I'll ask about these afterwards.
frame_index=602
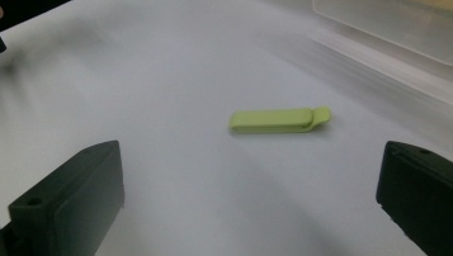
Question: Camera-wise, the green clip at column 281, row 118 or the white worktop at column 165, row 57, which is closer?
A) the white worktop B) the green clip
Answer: B) the green clip

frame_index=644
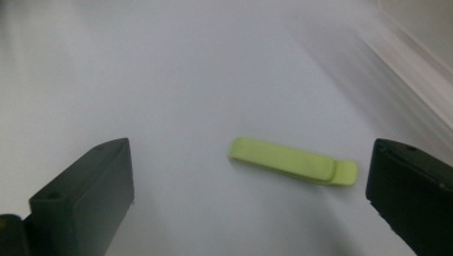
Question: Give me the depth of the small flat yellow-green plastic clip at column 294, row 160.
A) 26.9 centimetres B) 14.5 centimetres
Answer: B) 14.5 centimetres

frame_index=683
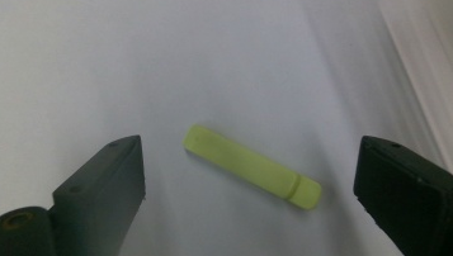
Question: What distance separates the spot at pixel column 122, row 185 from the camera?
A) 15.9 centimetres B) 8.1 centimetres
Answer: B) 8.1 centimetres

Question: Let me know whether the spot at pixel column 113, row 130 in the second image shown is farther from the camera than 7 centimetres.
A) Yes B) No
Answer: A) Yes

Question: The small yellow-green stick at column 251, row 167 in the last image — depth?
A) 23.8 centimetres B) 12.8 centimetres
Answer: B) 12.8 centimetres

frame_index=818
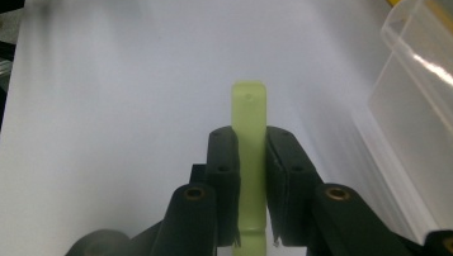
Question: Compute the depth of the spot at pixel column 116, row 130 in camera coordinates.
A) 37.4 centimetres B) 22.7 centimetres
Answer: B) 22.7 centimetres

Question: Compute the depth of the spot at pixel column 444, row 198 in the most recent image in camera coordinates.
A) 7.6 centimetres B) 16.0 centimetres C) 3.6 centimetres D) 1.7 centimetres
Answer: B) 16.0 centimetres

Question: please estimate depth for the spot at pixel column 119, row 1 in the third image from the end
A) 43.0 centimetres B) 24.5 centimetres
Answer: B) 24.5 centimetres

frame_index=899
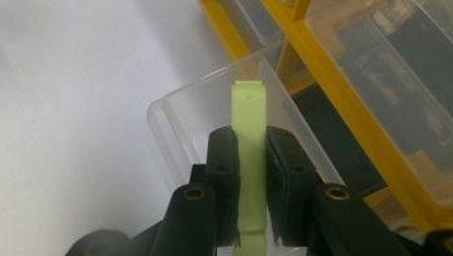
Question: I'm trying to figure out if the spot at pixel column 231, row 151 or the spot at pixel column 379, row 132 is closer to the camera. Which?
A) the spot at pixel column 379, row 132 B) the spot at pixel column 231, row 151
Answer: B) the spot at pixel column 231, row 151

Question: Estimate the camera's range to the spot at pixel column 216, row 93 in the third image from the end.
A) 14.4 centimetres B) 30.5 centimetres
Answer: A) 14.4 centimetres

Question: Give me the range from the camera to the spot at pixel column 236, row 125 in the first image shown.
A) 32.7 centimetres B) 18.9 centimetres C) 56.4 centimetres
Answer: B) 18.9 centimetres

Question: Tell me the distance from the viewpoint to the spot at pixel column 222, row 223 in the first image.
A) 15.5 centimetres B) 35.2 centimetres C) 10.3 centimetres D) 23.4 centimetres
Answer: A) 15.5 centimetres

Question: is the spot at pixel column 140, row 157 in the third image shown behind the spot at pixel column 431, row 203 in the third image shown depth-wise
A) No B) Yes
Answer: B) Yes

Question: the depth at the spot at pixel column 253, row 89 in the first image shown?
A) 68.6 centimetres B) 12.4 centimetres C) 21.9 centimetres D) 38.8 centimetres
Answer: C) 21.9 centimetres

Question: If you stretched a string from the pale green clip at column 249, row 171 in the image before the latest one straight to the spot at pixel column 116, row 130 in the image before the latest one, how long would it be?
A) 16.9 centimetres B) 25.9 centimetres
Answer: A) 16.9 centimetres

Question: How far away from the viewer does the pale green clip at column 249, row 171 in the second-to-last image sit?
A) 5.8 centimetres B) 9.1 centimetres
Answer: B) 9.1 centimetres

